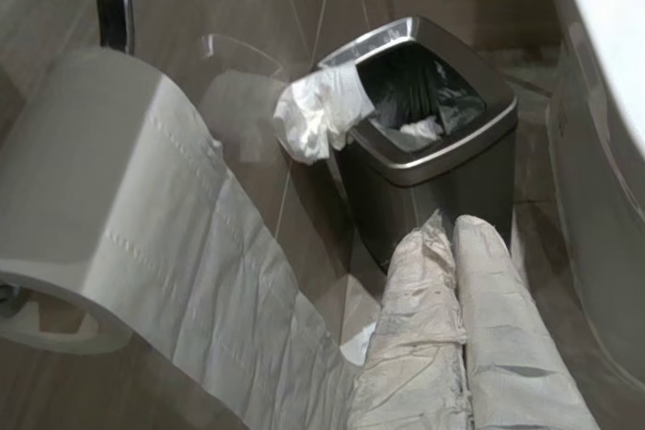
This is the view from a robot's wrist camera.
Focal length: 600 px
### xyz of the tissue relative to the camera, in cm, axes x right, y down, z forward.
(-8.0, -19.8, 67.7)

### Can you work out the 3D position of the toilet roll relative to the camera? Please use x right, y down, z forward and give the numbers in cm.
(-9.9, -2.0, 21.0)

